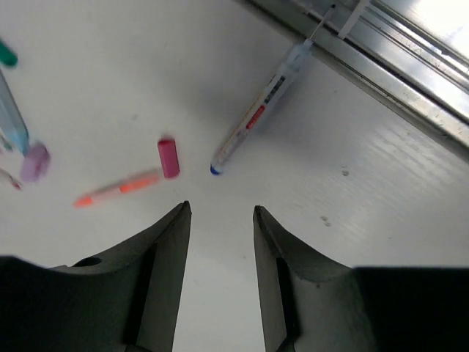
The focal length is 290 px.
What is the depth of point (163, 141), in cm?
22.4
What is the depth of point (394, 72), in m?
0.146
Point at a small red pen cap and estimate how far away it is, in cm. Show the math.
Pixel: (166, 146)
Edges: (165, 138), (172, 177)
Apparent span = sqrt((172 - 165)^2 + (177 - 138)^2) = 40 px
Real span ≈ 3.2 cm
Depth = focal length * real span / apparent span = 290 * 3.2 / 40 = 23.2 cm
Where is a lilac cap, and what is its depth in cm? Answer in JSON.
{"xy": [37, 161], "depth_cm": 28.2}
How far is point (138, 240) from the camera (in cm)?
9.5
